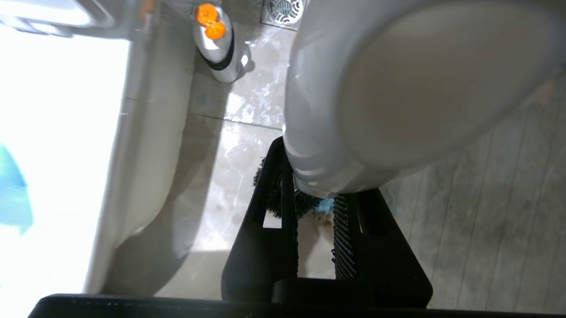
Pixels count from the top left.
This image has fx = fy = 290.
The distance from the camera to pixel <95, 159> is 26.7 cm.
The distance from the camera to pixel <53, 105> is 25.9 cm.
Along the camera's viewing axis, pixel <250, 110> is 68.5 cm out.
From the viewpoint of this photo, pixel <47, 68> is 25.4 cm away.
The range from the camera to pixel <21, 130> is 25.9 cm.
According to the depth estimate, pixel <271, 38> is 68.0 cm from the camera.
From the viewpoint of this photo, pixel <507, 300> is 75.4 cm away.
